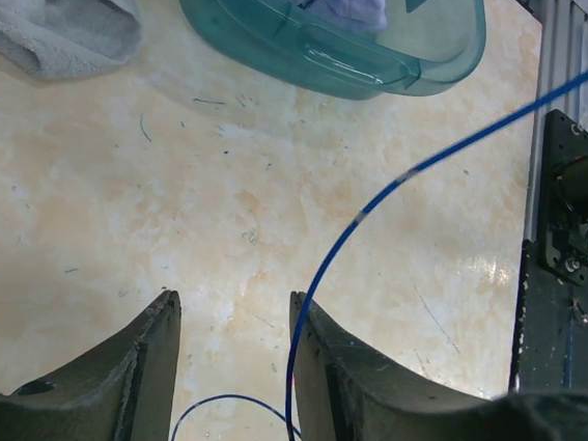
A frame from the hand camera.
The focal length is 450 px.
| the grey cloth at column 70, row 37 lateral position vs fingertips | left 10.2cm |
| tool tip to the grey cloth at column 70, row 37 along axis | 19.3cm |
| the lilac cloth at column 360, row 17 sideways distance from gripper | right 9.2cm |
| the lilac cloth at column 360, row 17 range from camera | 32.6cm |
